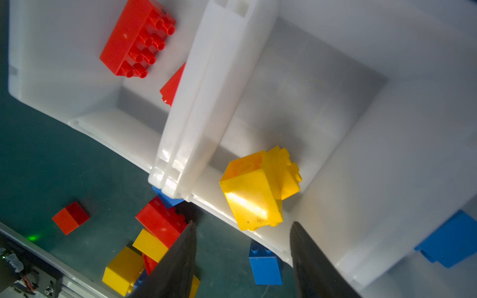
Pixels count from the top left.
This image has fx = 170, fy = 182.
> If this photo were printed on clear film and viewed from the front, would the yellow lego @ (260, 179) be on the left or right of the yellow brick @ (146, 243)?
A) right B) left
A)
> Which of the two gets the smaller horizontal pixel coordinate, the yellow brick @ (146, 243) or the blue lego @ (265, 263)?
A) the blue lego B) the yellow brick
B)
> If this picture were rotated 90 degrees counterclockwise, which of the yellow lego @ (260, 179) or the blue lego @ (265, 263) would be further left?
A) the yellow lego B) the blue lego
A)
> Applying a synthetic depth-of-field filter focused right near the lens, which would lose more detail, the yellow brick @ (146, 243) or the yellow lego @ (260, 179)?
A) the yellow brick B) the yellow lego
A)
